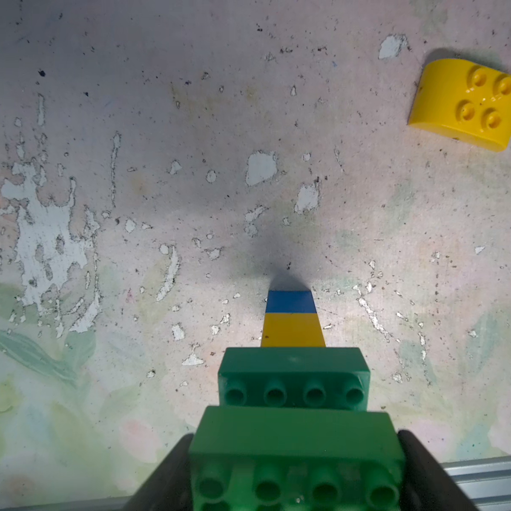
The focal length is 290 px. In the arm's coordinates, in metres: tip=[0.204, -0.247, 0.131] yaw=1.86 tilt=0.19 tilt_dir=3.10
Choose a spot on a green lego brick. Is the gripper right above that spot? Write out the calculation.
Green lego brick: pixel (297, 460)
Going straight down, the gripper lands at: (286, 298)
Gap right in the picture: about -0.002 m
Gap up in the picture: about 0.015 m, ignoring height (the point only appears below the landing spot because of the viewpoint)
Picture right, in the arm's axes = (cos(yaw), sin(yaw)) = (cos(1.86), sin(1.86)) = (-0.285, 0.958)
Picture up, in the arm's axes = (-sin(yaw), cos(yaw)) = (-0.958, -0.285)
Move = gap right * picture right + gap up * picture up = -0.002 * (-0.285, 0.958) + 0.015 * (-0.958, -0.285) = (-0.014, -0.006) m
New position = tip + move = (0.204, -0.247) + (-0.014, -0.006) = (0.190, -0.253) m
Distance to move = sqrt((-0.014)^2 + (-0.006)^2) = 0.015 m
Lined up (within 0.02 m)? 0.015 < 0.02, so yes
